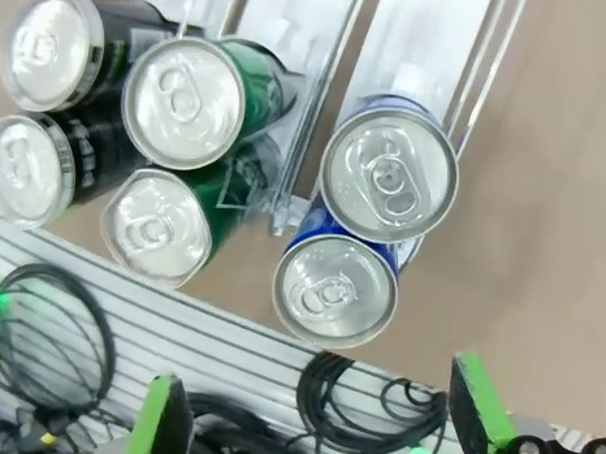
### Which direction, right or left, should a viewer glance to move from the blue can at column 336, row 280 over to the green can at column 168, row 221 in this picture?
left

### If the blue can at column 336, row 280 tows the green can at column 168, row 221 behind it, which way is the pair heading in the image, right or left?
right

